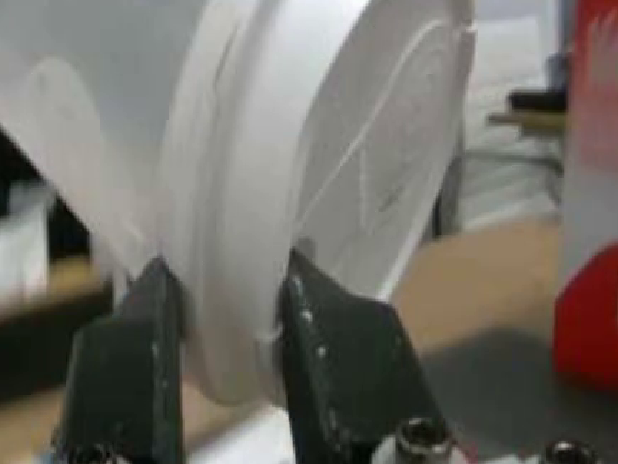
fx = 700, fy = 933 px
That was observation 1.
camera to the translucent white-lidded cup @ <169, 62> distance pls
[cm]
13.2 centimeters
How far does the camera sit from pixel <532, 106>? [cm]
190.8 centimeters
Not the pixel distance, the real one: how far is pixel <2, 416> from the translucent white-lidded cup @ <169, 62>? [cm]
52.3 centimeters
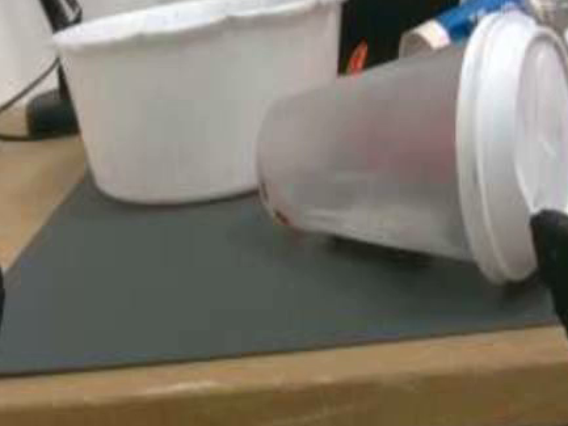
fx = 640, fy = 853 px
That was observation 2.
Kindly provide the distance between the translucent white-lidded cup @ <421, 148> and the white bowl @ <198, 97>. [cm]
16.6 centimeters
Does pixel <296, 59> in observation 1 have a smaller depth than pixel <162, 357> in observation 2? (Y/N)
Y
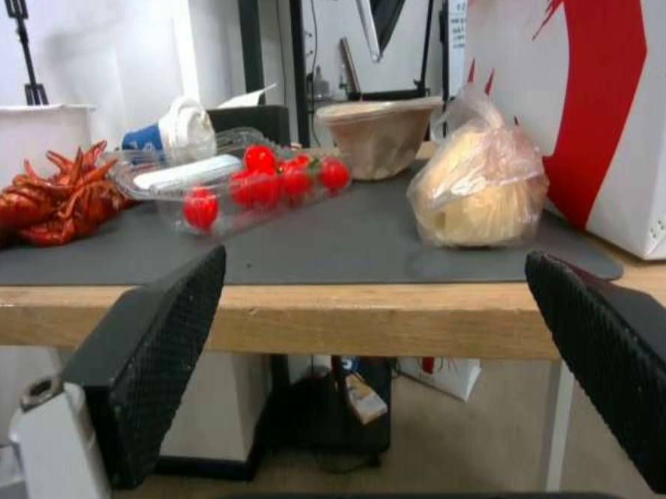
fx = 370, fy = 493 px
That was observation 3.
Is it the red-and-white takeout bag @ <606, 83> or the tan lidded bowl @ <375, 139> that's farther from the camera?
the tan lidded bowl
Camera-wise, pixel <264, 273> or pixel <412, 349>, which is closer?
pixel <412, 349>
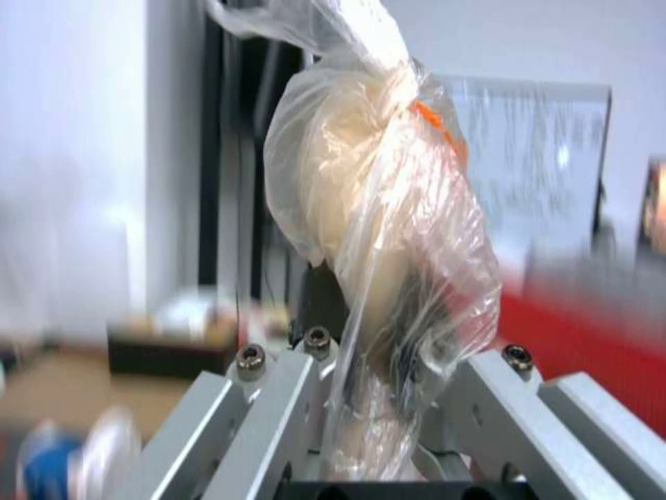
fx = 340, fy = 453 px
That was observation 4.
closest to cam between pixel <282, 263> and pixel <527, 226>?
pixel <282, 263>
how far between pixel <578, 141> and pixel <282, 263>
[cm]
218.9 centimeters
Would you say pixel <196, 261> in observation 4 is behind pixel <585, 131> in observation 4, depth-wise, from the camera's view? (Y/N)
N
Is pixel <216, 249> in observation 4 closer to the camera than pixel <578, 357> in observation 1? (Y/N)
N
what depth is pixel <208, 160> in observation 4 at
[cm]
82.9 centimeters
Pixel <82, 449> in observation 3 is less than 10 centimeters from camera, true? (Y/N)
Y
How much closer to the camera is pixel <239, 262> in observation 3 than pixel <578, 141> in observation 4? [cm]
211.1 centimeters
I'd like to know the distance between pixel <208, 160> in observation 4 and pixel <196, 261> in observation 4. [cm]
21.4 centimeters
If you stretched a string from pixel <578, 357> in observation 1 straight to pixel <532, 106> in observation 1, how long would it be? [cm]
136.7 centimeters
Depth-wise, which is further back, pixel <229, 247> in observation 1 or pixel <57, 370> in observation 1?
pixel <57, 370> in observation 1
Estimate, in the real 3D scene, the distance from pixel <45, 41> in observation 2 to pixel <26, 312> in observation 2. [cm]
59.8 centimeters
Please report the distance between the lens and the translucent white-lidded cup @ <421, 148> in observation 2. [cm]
27.7 centimeters
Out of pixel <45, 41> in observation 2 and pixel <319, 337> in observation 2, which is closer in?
pixel <319, 337> in observation 2
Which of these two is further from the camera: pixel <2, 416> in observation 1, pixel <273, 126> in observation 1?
pixel <2, 416> in observation 1
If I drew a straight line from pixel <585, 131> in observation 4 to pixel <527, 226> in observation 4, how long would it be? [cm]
62.4 centimeters
